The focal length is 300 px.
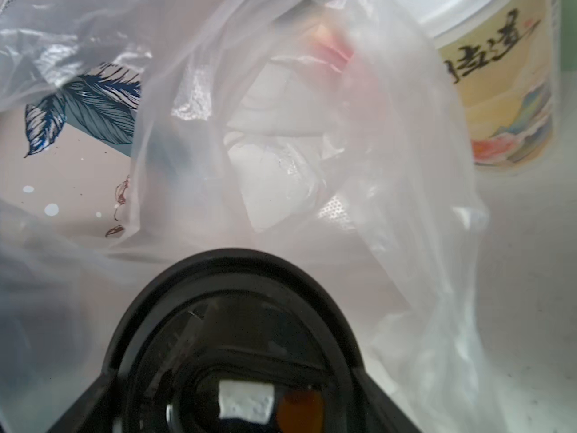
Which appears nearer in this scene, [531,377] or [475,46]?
[475,46]

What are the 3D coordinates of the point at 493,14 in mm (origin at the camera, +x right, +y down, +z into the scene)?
(82, -77, 140)

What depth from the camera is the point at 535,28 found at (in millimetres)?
156

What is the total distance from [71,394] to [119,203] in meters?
0.56

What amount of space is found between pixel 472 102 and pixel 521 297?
129 millimetres

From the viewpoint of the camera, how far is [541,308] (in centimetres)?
22.3

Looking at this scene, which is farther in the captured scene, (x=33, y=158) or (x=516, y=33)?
(x=33, y=158)

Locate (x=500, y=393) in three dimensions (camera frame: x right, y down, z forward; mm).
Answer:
(131, 105, 220)

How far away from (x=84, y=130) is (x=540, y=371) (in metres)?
0.65

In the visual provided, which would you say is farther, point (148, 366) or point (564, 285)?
point (564, 285)

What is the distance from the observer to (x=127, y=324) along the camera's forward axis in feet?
0.28

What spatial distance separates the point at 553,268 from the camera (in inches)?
8.92

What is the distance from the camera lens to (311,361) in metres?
0.09

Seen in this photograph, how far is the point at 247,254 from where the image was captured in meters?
0.10

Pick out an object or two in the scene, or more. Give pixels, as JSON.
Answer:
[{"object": "held cup", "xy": [234, 366]}]

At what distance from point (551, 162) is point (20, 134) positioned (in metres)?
0.67

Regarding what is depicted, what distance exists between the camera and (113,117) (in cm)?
53.2

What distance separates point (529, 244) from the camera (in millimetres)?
238
